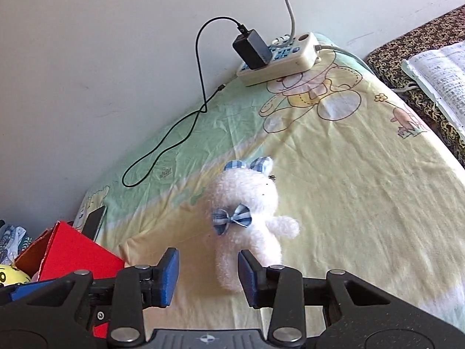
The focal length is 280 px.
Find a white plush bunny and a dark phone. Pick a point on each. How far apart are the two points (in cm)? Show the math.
White plush bunny: pixel (241, 201), depth ≈ 25.8 cm
Dark phone: pixel (92, 224), depth ≈ 58.7 cm
Gap in the image plane ≈ 30.3 cm
Depth gap = 58.7 - 25.8 = 32.9 cm
Distance = √(gap in the image plane² + depth gap²) = √(30.3² + 32.9²) = 44.7 cm
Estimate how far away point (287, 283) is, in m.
0.08
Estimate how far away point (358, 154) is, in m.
0.27
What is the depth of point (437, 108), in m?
0.34
